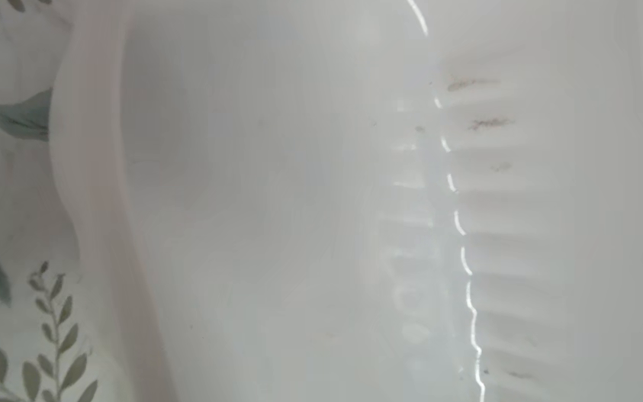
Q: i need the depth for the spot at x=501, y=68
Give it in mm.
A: It's roughly 175 millimetres from the lens.
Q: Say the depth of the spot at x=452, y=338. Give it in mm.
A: It's about 197 millimetres away.
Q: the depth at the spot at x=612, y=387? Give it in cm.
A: That's 20 centimetres.
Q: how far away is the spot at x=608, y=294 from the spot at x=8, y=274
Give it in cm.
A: I get 18 centimetres.
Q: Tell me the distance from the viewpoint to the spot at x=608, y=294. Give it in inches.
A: 7 inches, roughly.
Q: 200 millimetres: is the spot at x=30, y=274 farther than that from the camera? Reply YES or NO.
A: NO
